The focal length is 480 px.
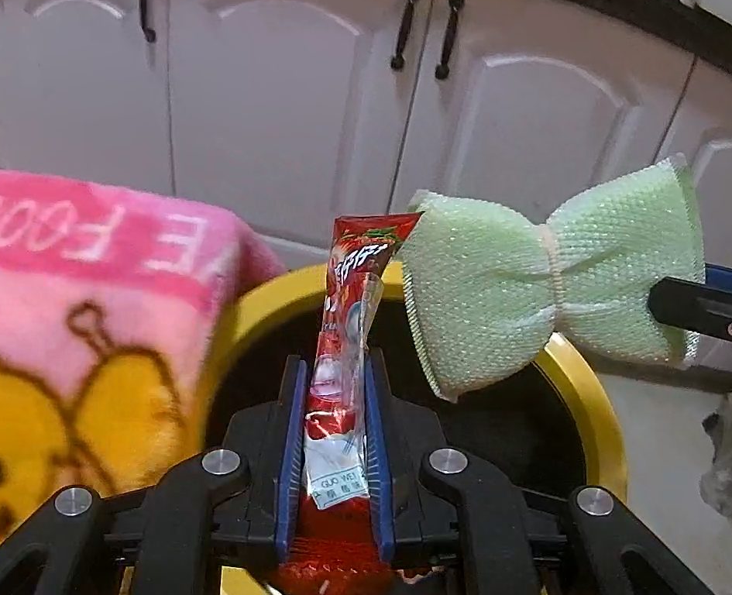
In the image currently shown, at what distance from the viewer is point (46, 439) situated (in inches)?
6.22

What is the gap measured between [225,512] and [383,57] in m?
0.65

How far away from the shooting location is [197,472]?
0.08 m

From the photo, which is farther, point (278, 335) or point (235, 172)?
point (235, 172)

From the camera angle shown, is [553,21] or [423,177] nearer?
[553,21]

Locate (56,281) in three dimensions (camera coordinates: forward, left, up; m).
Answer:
(0.217, 0.164, 0.006)

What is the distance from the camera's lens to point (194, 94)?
0.68 meters

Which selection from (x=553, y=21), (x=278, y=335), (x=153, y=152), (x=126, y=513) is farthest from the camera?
(x=153, y=152)

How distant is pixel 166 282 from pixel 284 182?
57.0cm

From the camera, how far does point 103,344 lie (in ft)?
0.65

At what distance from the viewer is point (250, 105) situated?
2.234ft

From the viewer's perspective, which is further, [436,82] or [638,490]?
[638,490]

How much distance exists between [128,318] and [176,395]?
0.05 meters

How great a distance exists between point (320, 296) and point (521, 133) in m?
0.47

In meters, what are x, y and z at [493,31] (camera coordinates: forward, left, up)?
(0.548, -0.176, 0.348)

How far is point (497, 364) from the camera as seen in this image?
0.18 metres

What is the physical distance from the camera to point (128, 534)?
0.07m

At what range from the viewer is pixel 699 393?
0.98 m

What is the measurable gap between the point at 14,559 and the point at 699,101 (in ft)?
2.65

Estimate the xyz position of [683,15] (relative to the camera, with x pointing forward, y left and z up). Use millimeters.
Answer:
(448, -436, 358)

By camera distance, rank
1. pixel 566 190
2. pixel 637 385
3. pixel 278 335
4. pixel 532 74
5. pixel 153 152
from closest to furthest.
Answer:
pixel 278 335 < pixel 532 74 < pixel 566 190 < pixel 153 152 < pixel 637 385

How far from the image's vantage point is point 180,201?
28.9cm
